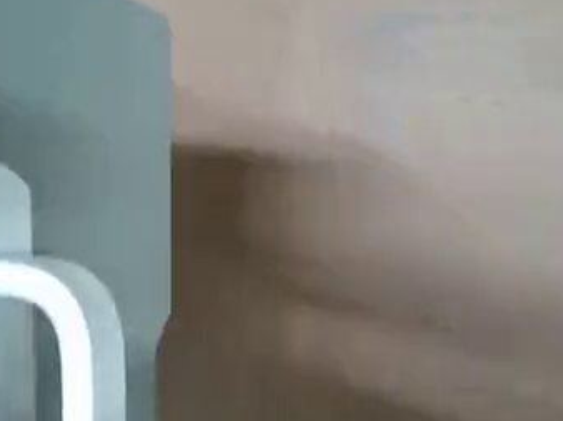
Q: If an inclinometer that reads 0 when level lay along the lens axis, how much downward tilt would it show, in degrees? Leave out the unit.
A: 70
